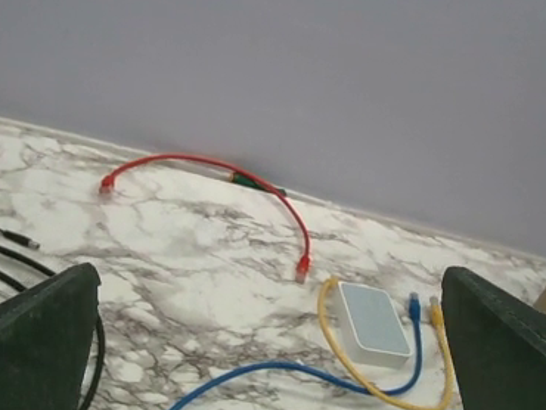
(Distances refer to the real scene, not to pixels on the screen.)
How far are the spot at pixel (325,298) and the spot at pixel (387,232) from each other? Roughly 229 millimeters.
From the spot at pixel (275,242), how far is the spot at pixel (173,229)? Roughly 134 millimeters.
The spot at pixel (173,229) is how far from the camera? Roughly 679 millimeters.
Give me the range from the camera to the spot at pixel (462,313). Roughly 130 millimeters.
